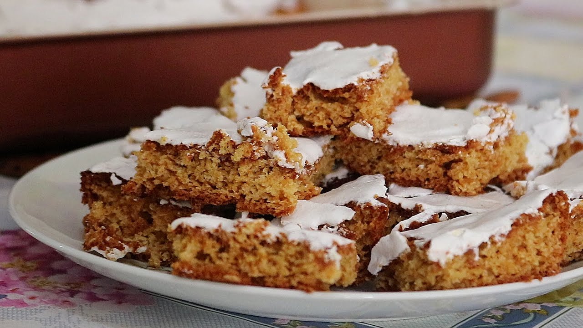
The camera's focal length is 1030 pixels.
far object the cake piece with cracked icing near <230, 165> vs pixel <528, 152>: Pixel <528, 152>
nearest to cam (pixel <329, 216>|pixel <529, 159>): Pixel <329, 216>
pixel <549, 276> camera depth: 297 mm
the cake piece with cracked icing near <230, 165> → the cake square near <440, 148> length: 70 mm
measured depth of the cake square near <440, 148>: 334 mm
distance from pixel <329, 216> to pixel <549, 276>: 67 mm
